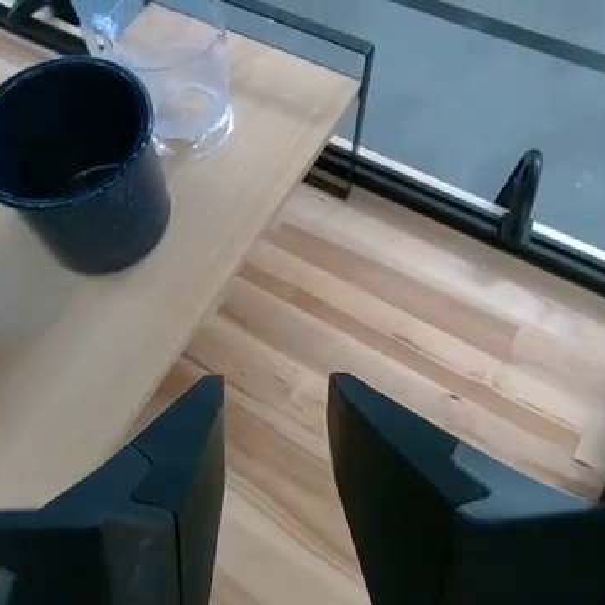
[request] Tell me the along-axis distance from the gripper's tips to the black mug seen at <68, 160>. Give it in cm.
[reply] 26.2 cm
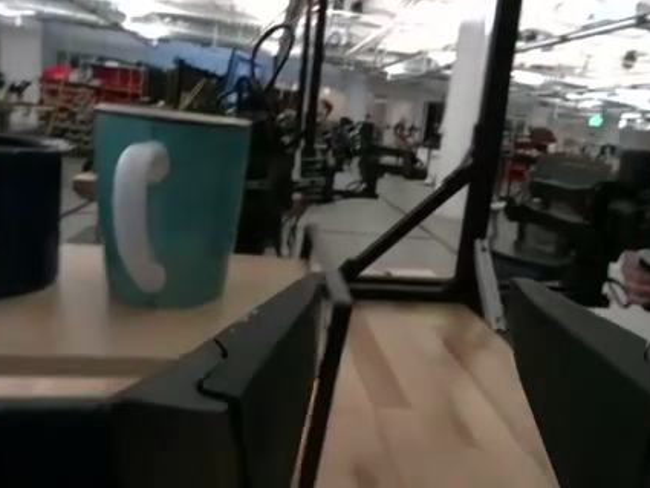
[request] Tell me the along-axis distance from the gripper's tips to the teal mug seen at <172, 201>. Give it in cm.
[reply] 17.5 cm
